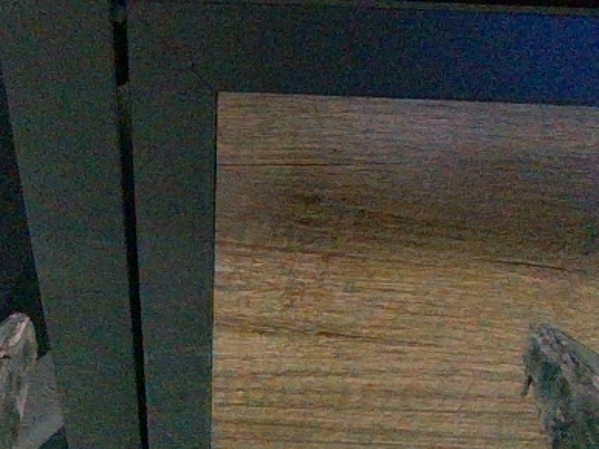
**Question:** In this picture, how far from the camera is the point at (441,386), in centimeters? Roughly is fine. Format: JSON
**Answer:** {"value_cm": 26}

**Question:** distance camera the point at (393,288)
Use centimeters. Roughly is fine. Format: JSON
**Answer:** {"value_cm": 23}

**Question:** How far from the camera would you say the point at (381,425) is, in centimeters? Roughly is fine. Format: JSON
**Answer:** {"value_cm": 28}

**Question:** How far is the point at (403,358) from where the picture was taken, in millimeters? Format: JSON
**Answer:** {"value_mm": 252}

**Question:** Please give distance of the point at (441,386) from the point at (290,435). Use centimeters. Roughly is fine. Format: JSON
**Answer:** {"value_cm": 7}

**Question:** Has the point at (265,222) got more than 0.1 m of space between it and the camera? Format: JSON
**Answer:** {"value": true}

